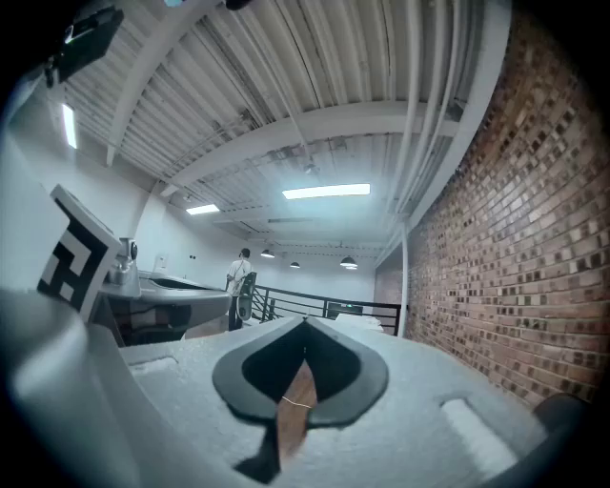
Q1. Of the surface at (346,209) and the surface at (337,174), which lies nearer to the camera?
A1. The surface at (337,174) is closer to the camera.

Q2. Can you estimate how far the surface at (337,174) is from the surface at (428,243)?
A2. Close to 1.79 m.

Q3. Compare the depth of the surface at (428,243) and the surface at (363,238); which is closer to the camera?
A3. The closer one is the surface at (428,243).

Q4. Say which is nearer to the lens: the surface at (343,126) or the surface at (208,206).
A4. Should be the surface at (343,126).

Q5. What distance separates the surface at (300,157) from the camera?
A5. That's 2.02 m.

